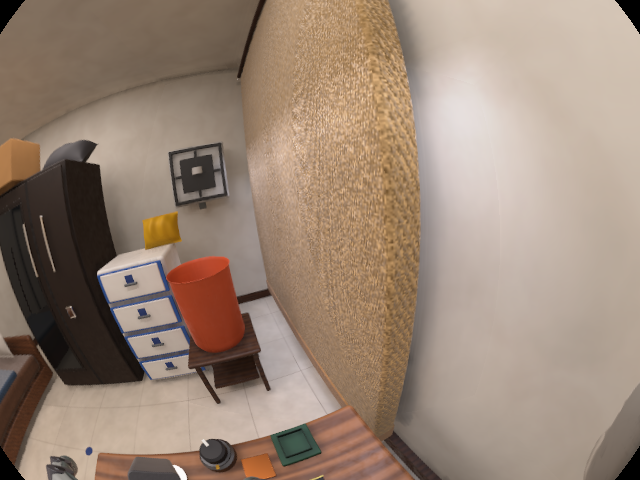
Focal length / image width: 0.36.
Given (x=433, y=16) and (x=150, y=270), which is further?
(x=150, y=270)

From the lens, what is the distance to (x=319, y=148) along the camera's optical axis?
0.716 m

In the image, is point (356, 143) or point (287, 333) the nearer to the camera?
point (356, 143)

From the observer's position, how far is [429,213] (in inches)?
23.49

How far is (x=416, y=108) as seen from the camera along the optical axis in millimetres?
530

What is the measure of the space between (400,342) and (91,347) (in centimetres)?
236.0

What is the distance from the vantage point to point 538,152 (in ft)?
0.904

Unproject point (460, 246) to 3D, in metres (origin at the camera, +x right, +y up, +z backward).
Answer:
(0.364, -0.017, -0.518)

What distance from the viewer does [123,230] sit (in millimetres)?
2017

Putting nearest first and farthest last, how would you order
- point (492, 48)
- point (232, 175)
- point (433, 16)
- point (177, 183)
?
point (492, 48)
point (433, 16)
point (177, 183)
point (232, 175)

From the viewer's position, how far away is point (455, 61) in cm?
36.4

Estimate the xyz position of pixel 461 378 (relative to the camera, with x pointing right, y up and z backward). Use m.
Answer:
(0.452, -0.443, -0.541)

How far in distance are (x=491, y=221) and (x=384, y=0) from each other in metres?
0.641

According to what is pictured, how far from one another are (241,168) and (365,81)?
7.757ft

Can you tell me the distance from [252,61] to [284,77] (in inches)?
36.99

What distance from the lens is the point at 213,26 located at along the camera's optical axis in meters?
1.204

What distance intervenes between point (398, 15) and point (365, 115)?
1.387 ft

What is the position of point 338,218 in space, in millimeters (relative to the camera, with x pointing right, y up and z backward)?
(57, 66, -704)

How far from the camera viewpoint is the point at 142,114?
1.817 meters

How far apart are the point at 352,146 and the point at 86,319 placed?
223.1 centimetres

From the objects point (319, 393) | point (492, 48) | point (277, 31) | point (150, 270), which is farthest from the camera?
point (319, 393)

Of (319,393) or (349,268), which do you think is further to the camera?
(319,393)

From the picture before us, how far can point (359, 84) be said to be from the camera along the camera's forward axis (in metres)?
0.451
